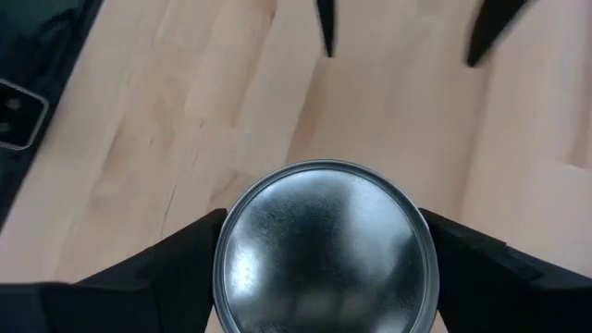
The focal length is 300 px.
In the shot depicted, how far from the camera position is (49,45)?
0.243 meters

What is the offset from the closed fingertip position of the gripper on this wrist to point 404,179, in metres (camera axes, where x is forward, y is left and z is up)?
(0.120, -0.073, 0.010)

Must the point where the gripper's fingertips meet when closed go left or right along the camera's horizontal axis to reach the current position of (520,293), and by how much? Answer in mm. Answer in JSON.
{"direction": "right", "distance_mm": 35}

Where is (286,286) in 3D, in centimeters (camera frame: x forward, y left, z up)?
(9.3, 0.3, -3.6)

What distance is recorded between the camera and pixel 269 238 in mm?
95

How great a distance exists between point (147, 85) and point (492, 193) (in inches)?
11.24

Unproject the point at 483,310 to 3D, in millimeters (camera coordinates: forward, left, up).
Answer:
(71, -45, -34)

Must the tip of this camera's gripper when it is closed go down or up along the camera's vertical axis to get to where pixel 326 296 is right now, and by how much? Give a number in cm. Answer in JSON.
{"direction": "down", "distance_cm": 2.1}

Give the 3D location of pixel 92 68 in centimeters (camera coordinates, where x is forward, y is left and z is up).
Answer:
(25.2, 17.1, 8.5)

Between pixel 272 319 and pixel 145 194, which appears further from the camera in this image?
pixel 145 194

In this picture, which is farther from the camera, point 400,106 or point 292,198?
point 400,106

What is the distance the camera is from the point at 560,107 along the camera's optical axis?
23.4cm

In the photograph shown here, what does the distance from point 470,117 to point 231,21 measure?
0.210 meters

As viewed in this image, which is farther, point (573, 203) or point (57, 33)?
point (57, 33)

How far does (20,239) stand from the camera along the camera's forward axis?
0.231 m

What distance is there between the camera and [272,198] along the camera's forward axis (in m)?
0.098

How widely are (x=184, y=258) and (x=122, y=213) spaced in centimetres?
19.3

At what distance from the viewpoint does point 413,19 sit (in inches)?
9.84

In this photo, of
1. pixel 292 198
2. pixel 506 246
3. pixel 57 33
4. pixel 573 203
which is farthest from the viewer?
pixel 57 33

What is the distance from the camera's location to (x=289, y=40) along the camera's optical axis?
0.821ft

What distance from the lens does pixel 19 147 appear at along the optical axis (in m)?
0.225

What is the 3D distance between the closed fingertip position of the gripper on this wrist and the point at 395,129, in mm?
151

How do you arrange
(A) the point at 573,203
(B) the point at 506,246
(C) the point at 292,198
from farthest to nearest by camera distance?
(A) the point at 573,203 → (C) the point at 292,198 → (B) the point at 506,246

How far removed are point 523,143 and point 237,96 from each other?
0.743 ft

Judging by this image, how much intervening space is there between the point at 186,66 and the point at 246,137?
0.081 m

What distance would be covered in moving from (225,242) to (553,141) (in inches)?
10.37

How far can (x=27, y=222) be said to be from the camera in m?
0.233
